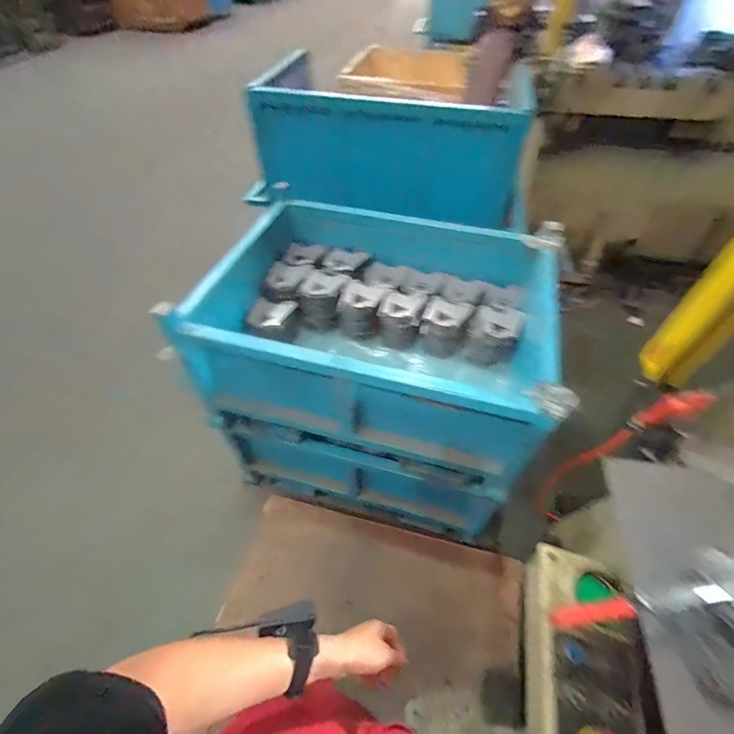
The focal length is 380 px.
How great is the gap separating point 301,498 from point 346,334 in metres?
0.646

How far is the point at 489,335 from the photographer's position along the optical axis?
117.1cm

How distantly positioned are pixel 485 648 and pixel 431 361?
2.823ft

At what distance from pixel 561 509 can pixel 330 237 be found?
1.272 meters

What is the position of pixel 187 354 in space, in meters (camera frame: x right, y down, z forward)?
(-0.459, -0.032, 0.977)

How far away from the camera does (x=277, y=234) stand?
1.318 metres

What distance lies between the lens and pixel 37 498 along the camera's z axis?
0.787 metres

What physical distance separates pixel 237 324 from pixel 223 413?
0.317 meters

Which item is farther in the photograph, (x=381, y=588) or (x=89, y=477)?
(x=381, y=588)

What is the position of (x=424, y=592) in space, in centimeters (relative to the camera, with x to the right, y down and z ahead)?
(18.0, 70.4, 115.1)

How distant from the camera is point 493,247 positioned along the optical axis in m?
1.280

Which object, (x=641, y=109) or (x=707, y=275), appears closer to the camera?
(x=707, y=275)

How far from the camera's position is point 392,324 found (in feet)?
3.988

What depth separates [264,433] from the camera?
1.257 meters

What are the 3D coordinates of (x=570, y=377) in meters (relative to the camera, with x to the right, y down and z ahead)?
(1.224, 0.067, 2.258)

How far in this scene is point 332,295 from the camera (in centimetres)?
122.3

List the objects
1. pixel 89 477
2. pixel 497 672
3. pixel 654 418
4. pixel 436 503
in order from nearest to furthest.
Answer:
pixel 654 418
pixel 89 477
pixel 497 672
pixel 436 503

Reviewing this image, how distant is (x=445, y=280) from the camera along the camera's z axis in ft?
4.352

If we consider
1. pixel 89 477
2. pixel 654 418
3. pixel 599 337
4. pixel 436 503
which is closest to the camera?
pixel 654 418

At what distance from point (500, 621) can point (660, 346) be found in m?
0.901

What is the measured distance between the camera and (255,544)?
128.0 centimetres

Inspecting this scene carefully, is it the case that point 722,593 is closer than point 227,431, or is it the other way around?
point 722,593

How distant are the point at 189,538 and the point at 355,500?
0.581 metres
